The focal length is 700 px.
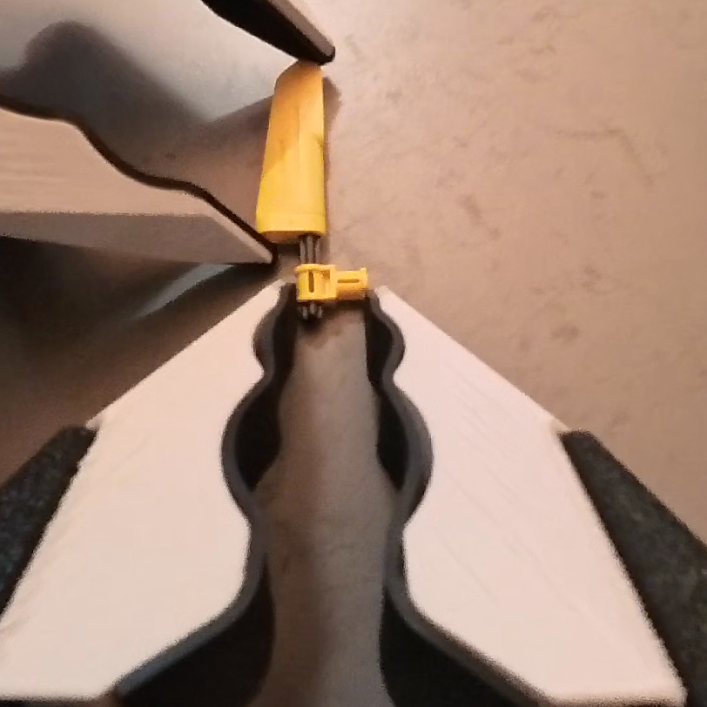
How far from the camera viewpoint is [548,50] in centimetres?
17.0

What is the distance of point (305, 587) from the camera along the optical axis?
0.469 feet

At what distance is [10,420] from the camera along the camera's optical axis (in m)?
0.151

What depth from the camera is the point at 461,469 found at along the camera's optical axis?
0.292 feet

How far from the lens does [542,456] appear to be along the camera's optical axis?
0.300ft

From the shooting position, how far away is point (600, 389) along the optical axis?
0.497ft

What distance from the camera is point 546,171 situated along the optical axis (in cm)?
16.3

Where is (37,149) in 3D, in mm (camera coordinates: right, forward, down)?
(-54, 118, -35)

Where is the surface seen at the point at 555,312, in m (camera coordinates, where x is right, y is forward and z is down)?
(0.044, 0.156, -0.009)

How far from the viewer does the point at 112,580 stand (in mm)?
73

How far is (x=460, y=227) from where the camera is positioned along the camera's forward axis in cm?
16.0
